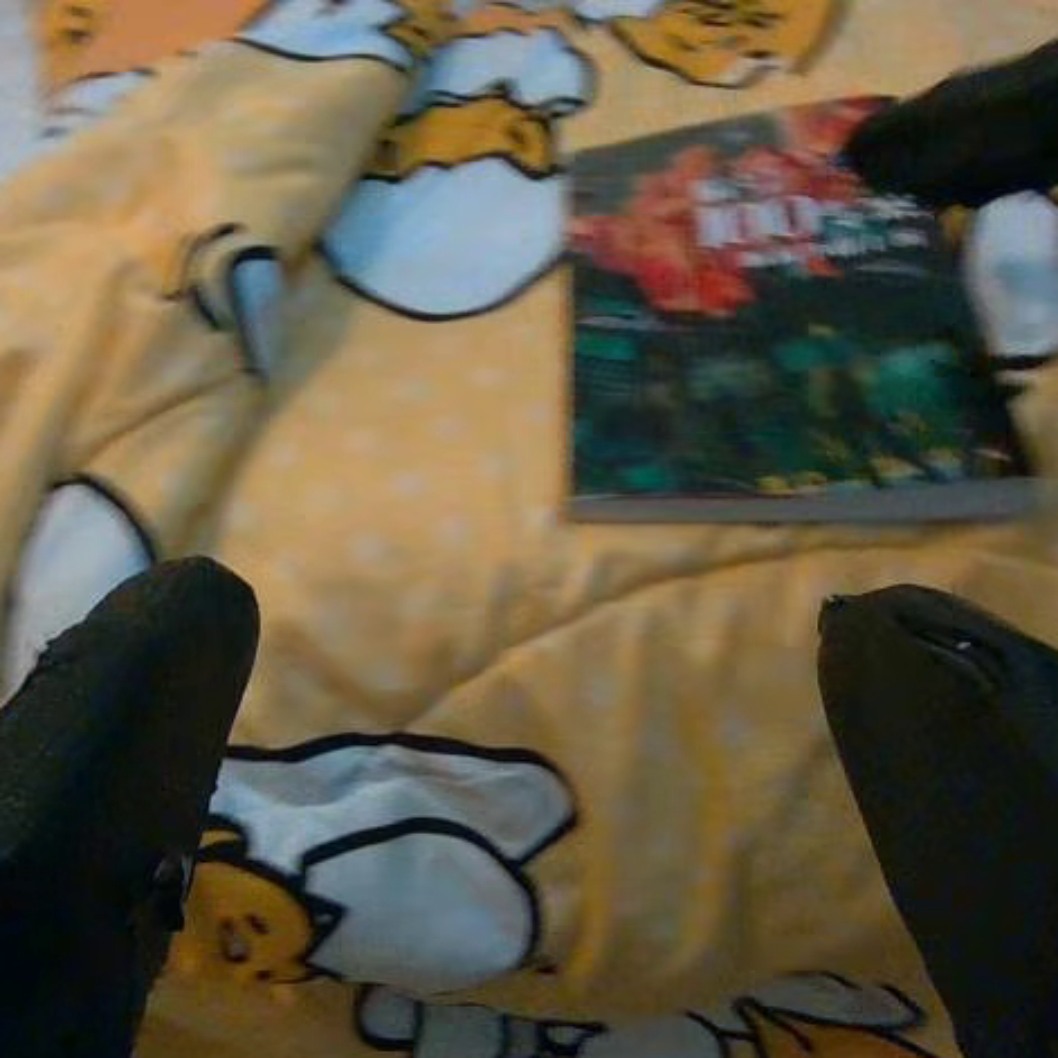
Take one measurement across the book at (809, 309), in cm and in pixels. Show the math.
Physical size ≈ 13.8 cm
Edges: (573, 309), (971, 309)
Apparent size = 971 - 573 = 398 px
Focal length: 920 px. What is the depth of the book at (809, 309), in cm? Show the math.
Distance = focal length * physical size / apparent size = 920 * 13.8 / 398 = 31.9 cm
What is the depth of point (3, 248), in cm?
36.6
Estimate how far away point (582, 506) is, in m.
0.300
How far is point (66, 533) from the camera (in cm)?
30.8
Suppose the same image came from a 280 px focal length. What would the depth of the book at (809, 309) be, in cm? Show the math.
Distance = focal length * physical size / apparent size = 280 * 13.8 / 398 = 9.7 cm
